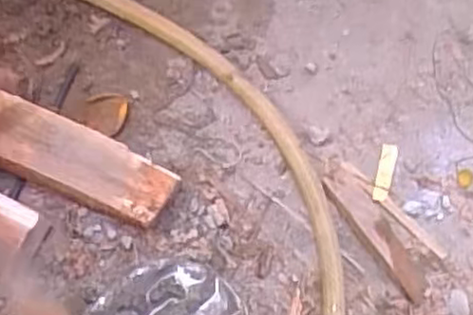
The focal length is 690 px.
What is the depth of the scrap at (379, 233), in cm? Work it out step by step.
Edges: (328, 165), (422, 300)
Physical span ≈ 15.0 cm
Apparent span = sqrt((422 - 328)^2 + (300 - 165)^2) = 165 px
Depth = focal length * physical span / apparent span = 690 * 15.0 / 165 = 62.7 cm
